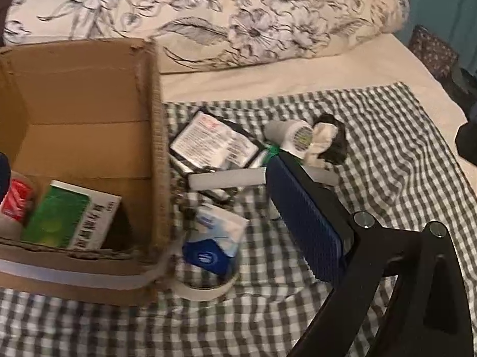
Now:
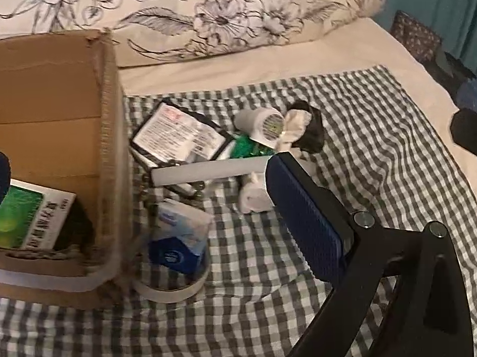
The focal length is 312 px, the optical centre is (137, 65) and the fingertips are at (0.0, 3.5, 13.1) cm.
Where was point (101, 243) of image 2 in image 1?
[161, 244]
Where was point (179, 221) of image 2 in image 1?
[216, 224]
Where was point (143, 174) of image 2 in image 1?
[178, 179]
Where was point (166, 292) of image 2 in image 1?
[199, 290]
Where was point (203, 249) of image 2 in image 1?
[236, 251]
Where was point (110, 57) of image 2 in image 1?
[155, 66]
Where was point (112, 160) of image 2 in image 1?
[162, 166]
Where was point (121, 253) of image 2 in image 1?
[166, 253]
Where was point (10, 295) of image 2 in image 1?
[48, 293]
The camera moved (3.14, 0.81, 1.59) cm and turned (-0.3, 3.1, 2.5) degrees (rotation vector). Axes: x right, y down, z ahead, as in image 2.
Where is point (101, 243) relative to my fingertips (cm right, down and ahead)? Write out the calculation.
In image 1: (161, 244)
Lens distortion: too large to triangulate
Depth by eye ~ 16.4 cm
Right of the camera ~ -2.1 cm
Down from the camera ~ 10.7 cm
Offset = (right, down, depth) - fingertips = (-2.1, 10.7, 16.4) - (0.0, 3.5, 13.1) = (-2.1, 7.2, 3.3) cm
Between the fingers? no
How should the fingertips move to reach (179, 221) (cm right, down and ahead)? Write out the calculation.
In image 1: (216, 224)
Lens distortion: too large to triangulate
Depth by eye ~ 25.7 cm
Right of the camera ~ 3.9 cm
Down from the camera ~ 14.3 cm
Offset = (right, down, depth) - fingertips = (3.9, 14.3, 25.7) - (0.0, 3.5, 13.1) = (3.9, 10.8, 12.6) cm
Between the fingers? no
